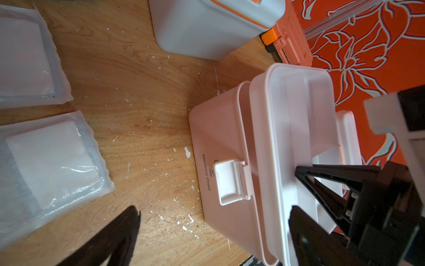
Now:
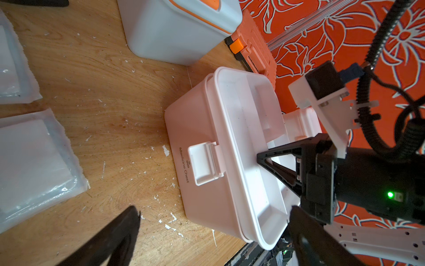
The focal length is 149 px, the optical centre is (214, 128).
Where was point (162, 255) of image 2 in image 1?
[178, 255]
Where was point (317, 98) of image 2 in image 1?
moved
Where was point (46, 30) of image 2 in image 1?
[78, 26]
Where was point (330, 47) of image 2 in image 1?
[384, 39]
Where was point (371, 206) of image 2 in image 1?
moved
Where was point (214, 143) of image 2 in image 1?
[243, 163]
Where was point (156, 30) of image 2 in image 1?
[186, 26]
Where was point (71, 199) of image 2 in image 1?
[98, 198]
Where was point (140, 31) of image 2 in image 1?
[168, 26]
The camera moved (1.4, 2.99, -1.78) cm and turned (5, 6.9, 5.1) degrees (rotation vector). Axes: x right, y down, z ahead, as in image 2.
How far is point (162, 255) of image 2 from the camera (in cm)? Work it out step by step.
Same point in image 1: (178, 255)
Lens distortion: small, but non-square pixels can throw off triangulation
Depth by eye ≈ 22.6 cm
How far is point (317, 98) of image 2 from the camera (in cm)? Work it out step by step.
Same point in image 1: it moved, so can't triangulate
Depth by eye ≈ 16.3 cm
